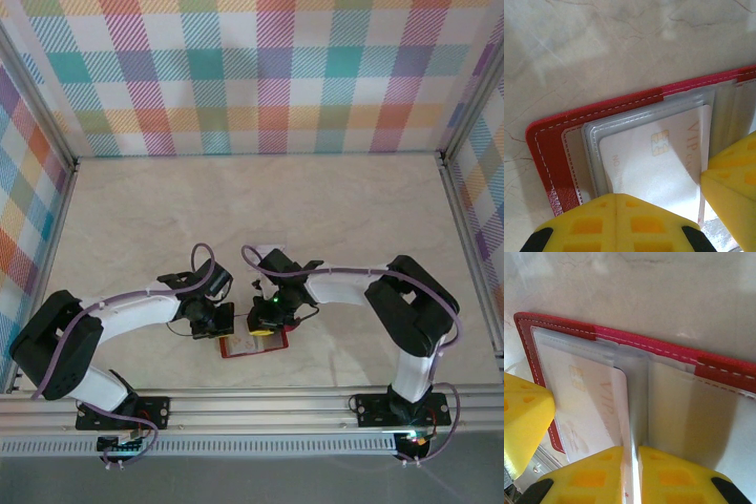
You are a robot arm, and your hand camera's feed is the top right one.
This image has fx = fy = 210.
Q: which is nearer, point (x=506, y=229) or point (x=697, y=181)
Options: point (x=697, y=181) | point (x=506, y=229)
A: point (x=506, y=229)
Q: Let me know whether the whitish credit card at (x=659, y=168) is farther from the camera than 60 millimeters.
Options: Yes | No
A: Yes
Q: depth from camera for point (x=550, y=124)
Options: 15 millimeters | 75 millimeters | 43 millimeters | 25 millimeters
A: 75 millimeters
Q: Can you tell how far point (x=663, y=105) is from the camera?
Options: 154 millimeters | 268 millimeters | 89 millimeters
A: 89 millimeters
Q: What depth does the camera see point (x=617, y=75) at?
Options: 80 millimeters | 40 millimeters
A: 80 millimeters
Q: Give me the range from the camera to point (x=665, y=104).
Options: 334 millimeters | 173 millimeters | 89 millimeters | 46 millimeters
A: 89 millimeters
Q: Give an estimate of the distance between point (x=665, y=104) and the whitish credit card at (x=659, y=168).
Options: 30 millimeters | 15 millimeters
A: 30 millimeters
